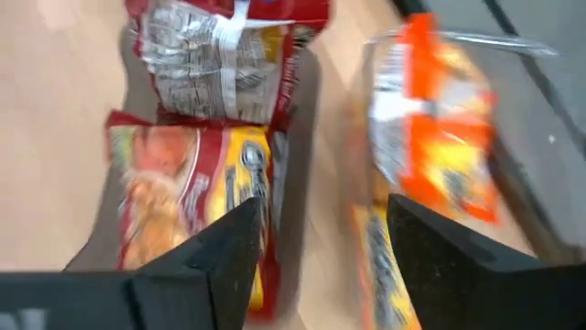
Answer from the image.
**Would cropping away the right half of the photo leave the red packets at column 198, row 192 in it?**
yes

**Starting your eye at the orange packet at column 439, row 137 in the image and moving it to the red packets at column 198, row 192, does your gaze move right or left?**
left

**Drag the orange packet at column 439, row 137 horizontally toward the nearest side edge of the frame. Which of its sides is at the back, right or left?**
left

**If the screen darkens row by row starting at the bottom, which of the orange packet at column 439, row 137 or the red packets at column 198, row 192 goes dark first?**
the red packets

